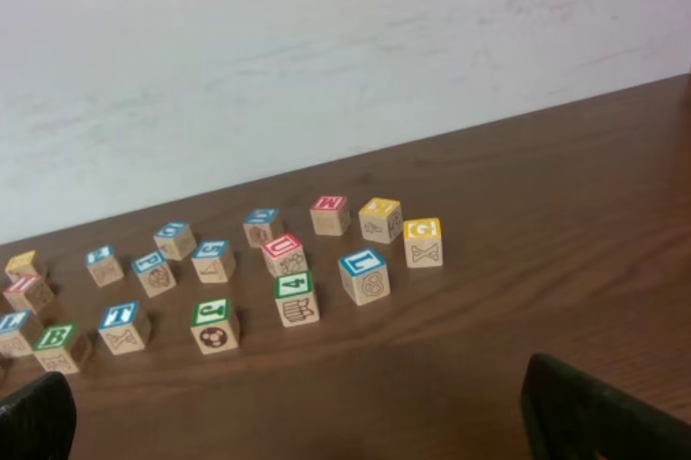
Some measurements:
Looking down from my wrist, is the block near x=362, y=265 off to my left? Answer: No
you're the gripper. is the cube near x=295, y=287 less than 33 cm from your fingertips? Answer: Yes
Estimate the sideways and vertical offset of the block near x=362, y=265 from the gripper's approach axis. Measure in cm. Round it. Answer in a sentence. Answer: It's 6 cm right and 9 cm down in the gripper's frame.
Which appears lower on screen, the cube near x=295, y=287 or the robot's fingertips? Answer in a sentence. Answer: In the image, the robot's fingertips appear lower than the cube near x=295, y=287.
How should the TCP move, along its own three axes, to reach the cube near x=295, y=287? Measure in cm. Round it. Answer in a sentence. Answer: Measured from the fingertips in the gripper frame, the cube near x=295, y=287 lies 1 cm right, 10 cm down and 23 cm forward.
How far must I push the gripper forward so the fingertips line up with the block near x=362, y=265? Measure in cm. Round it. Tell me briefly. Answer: Still 24 cm.
